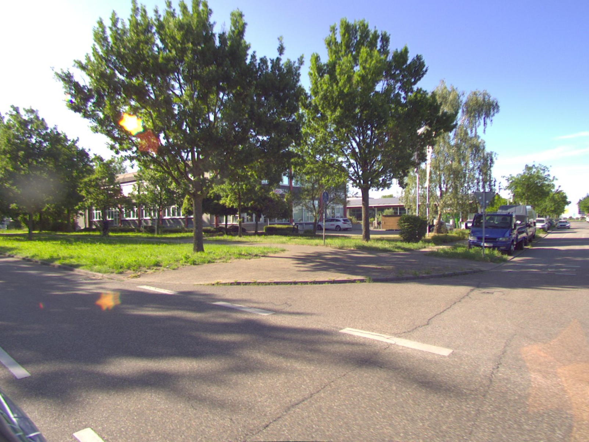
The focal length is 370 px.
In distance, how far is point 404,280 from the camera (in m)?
9.93

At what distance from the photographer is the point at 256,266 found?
1257 centimetres

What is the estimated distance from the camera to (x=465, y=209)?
3097 centimetres

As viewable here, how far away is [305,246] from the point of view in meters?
20.0

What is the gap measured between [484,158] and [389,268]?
23.2 meters

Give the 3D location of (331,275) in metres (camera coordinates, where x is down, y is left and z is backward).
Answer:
(1.51, -1.05, -10.40)

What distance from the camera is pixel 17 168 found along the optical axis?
92.6ft

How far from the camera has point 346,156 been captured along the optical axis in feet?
67.8

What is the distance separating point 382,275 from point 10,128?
3439 centimetres

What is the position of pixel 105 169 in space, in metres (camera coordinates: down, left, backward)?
(-5.77, 21.88, -42.46)

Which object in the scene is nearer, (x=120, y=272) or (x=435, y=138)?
(x=120, y=272)

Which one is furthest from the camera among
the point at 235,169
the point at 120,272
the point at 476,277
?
the point at 235,169

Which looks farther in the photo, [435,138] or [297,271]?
[435,138]

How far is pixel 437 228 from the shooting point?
33.6 meters

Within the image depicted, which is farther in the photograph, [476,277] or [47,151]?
[47,151]

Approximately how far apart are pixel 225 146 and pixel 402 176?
40.0 ft

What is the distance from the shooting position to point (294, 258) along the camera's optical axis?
15.1 m

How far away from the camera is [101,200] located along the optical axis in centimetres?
4328

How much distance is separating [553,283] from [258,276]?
757 centimetres

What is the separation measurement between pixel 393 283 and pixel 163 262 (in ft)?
27.8

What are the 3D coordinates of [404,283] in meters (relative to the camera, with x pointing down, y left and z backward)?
(1.58, -2.83, -9.47)

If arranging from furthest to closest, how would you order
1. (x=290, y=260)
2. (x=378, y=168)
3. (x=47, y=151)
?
(x=47, y=151), (x=378, y=168), (x=290, y=260)

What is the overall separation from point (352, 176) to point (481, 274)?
11918 millimetres
